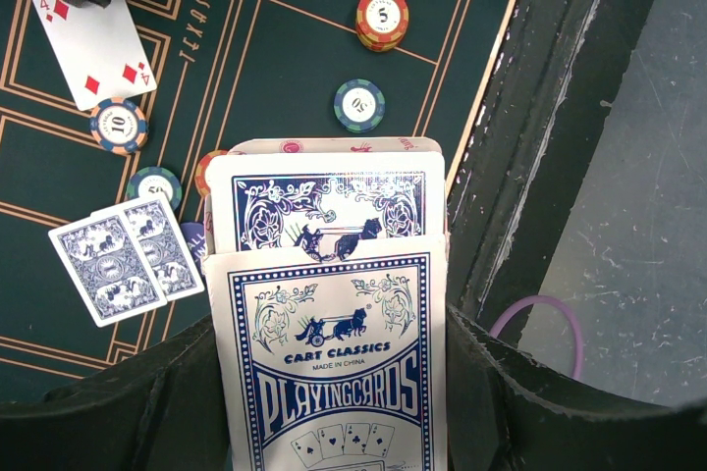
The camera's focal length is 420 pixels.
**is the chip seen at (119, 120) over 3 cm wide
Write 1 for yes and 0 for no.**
1

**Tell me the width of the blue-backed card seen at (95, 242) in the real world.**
Roughly 6.2 cm

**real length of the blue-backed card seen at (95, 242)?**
Roughly 8.7 cm

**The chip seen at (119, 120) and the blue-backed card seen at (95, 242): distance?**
Roughly 10.0 cm

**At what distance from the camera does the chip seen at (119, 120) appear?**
Roughly 31.2 cm

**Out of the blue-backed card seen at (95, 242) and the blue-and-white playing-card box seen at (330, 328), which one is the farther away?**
The blue-backed card

